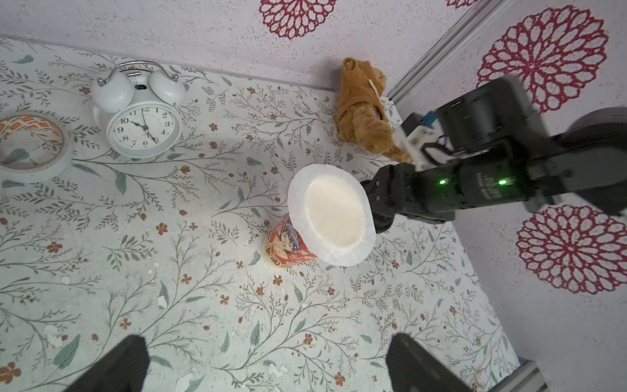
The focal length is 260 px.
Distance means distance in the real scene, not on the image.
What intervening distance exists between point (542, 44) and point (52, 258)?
3.132ft

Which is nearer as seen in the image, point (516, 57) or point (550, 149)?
point (550, 149)

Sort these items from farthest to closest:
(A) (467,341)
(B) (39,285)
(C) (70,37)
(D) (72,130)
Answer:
(A) (467,341), (C) (70,37), (D) (72,130), (B) (39,285)

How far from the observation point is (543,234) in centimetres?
64.3

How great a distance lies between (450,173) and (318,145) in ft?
1.003

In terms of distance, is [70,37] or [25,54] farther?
[70,37]

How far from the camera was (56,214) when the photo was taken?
0.287 meters

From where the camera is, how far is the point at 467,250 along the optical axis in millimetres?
757

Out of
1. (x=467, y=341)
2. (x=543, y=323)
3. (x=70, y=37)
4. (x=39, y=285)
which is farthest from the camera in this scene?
(x=543, y=323)

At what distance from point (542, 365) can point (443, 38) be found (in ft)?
2.562

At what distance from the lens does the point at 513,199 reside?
0.953 feet

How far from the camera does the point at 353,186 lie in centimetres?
32.7

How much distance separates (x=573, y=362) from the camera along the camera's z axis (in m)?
0.630

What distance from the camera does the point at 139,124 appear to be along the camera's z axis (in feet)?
1.053

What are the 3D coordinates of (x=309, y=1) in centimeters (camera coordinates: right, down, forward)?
(-1.3, -36.9, 53.5)

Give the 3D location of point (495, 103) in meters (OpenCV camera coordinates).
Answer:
(0.169, -0.082, 0.277)

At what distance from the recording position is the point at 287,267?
428 millimetres

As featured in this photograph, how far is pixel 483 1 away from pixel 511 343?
77.2 centimetres

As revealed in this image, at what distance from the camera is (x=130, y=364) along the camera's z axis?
0.071 m

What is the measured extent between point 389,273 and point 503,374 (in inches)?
12.34

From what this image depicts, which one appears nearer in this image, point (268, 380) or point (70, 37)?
point (268, 380)

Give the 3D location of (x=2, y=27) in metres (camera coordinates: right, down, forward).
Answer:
(-0.504, -0.258, 0.347)

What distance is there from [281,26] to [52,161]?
18.90 inches
